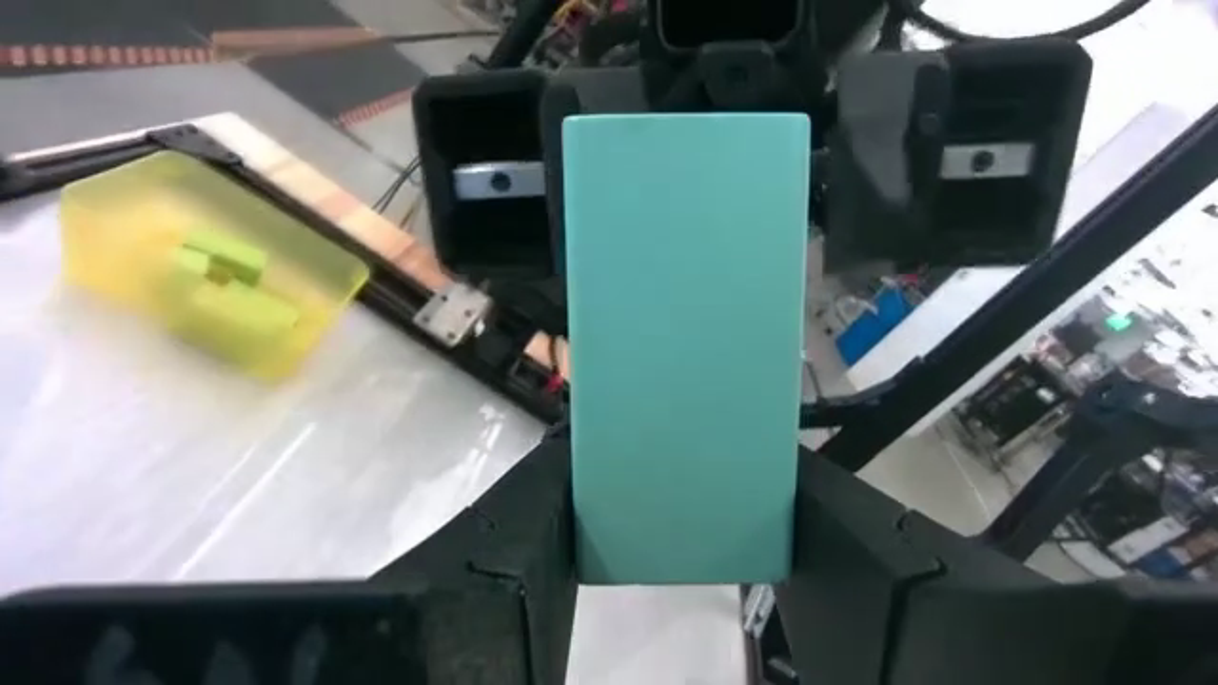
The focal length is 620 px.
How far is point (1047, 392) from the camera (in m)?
4.438
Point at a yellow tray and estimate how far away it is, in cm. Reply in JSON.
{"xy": [115, 212], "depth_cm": 43.6}
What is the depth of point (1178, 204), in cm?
46.7
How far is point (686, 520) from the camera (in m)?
0.082
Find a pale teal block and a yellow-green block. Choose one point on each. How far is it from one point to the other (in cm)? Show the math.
Pale teal block: pixel (686, 324), depth ≈ 7.6 cm
Yellow-green block: pixel (231, 263), depth ≈ 50.7 cm
Gap across the image ≈ 33.3 cm
Depth gap = 50.7 - 7.6 = 43.1 cm
Distance = sqrt(gap across the image^2 + depth gap^2) = sqrt(33.3^2 + 43.1^2) = 54.5 cm
